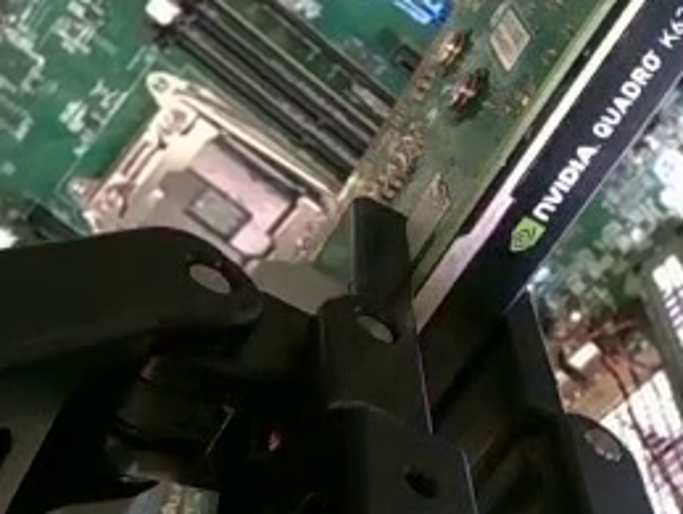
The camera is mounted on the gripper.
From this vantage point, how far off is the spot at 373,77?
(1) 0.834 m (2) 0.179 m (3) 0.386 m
3
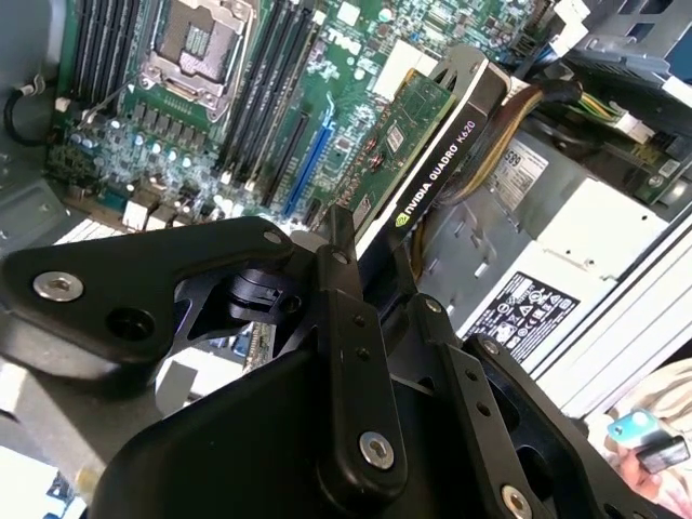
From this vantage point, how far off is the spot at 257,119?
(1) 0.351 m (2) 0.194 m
1
